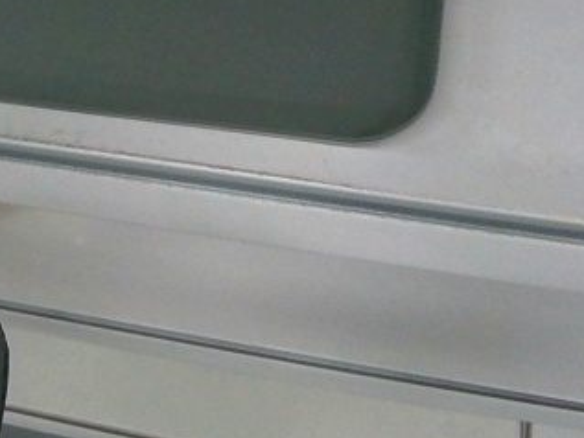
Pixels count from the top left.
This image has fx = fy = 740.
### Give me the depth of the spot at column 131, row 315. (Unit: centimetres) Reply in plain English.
The spot at column 131, row 315 lies at roughly 57.7 centimetres from the camera.

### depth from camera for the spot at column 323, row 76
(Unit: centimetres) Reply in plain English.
The spot at column 323, row 76 has a depth from the camera of 31.3 centimetres.

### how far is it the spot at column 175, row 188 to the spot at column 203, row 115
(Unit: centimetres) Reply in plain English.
The actual distance between the spot at column 175, row 188 and the spot at column 203, row 115 is close to 3.3 centimetres.

